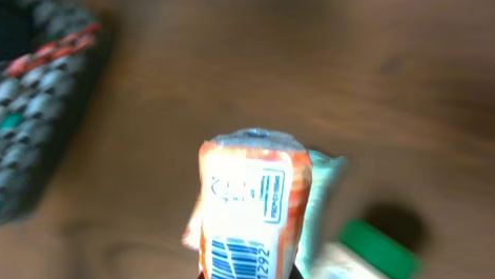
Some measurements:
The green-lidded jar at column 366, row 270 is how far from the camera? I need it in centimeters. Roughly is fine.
25 centimeters.
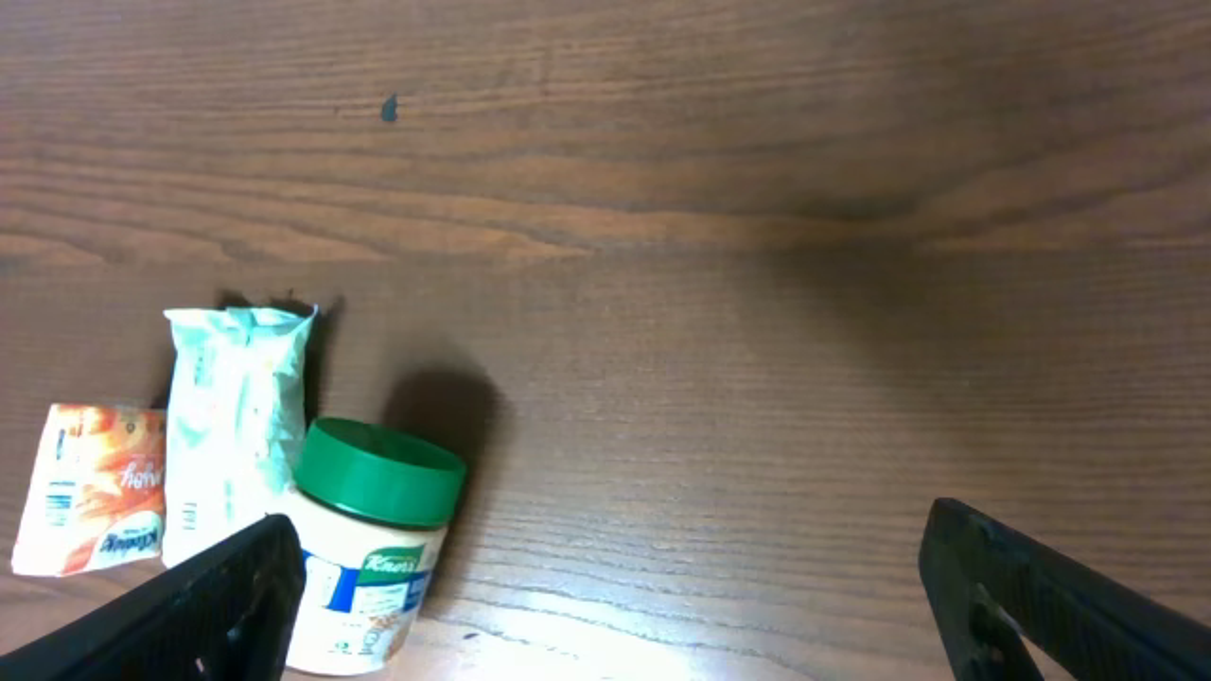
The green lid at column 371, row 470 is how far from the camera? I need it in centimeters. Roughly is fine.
23 centimeters.
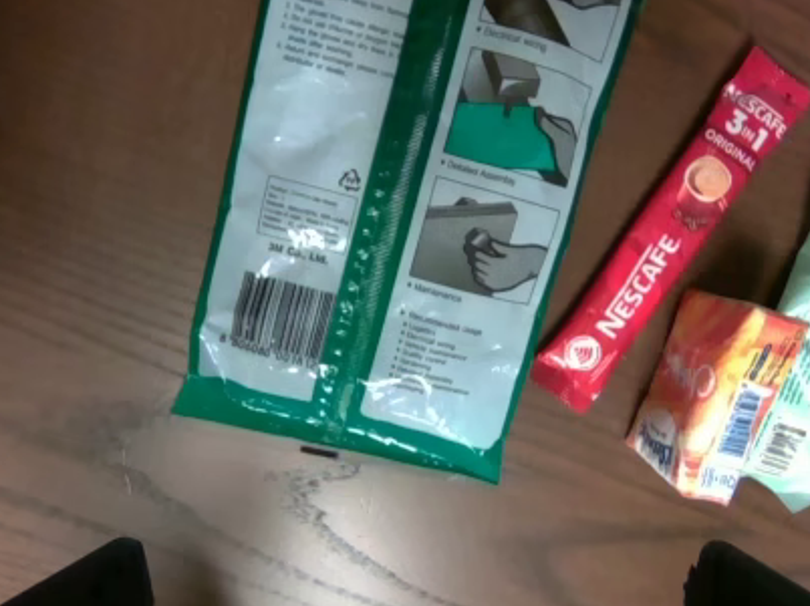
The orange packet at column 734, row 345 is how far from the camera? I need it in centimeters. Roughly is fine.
23 centimeters.
